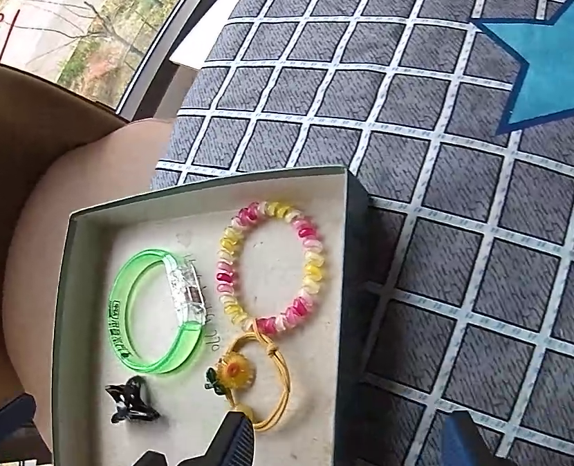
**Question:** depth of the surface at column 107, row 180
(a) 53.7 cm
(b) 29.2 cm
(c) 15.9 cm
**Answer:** (a)

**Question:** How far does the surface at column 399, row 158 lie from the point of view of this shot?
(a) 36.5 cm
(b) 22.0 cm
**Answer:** (b)

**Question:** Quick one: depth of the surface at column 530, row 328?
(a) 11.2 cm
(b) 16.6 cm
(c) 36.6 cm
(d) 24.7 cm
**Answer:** (b)

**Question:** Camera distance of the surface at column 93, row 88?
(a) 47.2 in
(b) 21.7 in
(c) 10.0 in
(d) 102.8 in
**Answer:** (a)

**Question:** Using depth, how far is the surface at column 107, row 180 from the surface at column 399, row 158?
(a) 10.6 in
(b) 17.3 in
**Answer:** (b)

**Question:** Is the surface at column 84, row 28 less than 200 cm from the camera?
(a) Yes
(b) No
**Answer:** (a)

